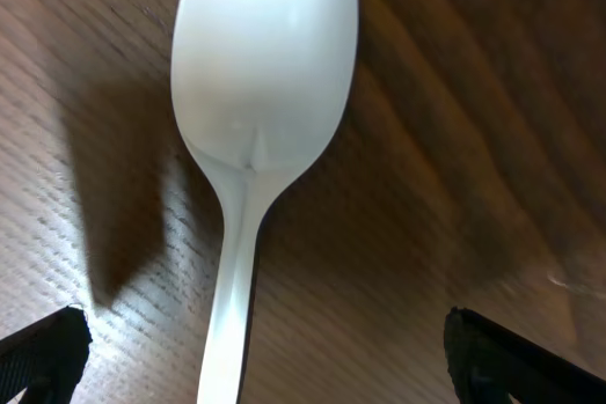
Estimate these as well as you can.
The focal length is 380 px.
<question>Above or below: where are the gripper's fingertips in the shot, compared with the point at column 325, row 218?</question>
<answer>Below.</answer>
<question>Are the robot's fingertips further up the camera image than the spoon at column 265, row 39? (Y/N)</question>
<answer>N.</answer>
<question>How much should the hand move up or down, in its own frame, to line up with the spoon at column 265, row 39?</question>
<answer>Up 6.7cm.</answer>
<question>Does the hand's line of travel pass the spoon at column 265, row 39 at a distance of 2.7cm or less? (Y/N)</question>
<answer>N.</answer>
